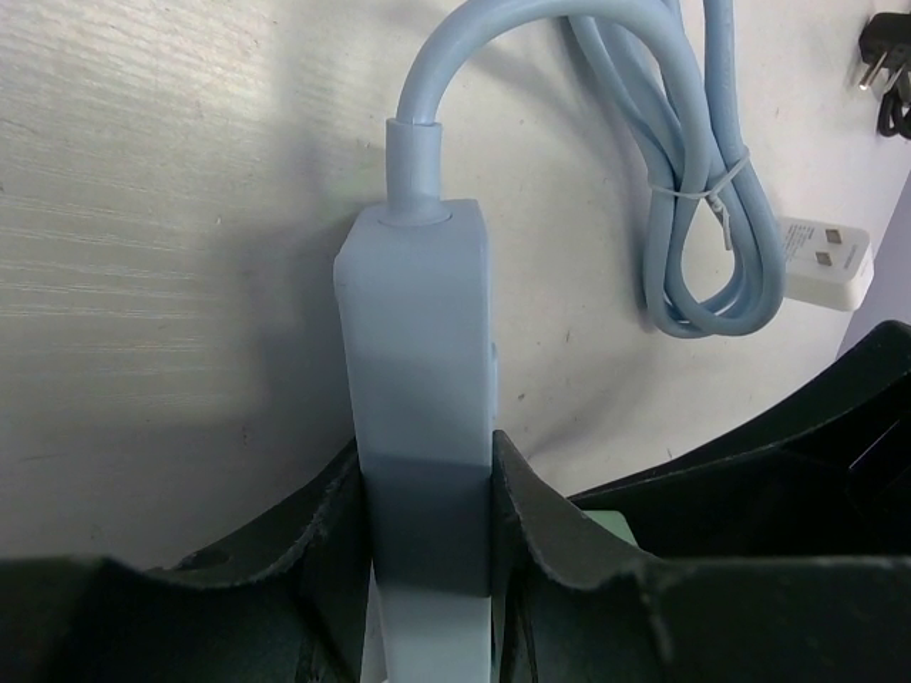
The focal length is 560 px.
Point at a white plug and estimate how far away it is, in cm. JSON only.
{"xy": [826, 261], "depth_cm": 30.5}
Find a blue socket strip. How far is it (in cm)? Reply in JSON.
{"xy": [420, 327], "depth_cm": 10.0}
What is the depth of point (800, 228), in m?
0.31
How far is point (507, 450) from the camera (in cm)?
12.4
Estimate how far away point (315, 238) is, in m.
0.12
